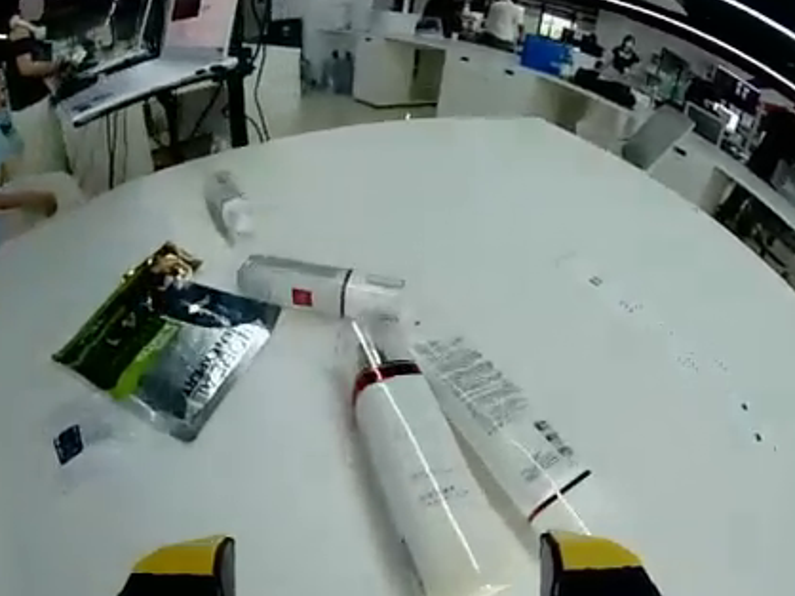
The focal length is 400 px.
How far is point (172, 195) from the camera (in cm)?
41.7
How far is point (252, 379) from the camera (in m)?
0.250
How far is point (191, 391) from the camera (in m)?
0.236
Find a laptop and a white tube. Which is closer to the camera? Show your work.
Laptop: at (189, 54), depth ≈ 49.9 cm
White tube: at (445, 522), depth ≈ 16.2 cm
Compare the depths: 16.2 < 49.9
Closer: white tube
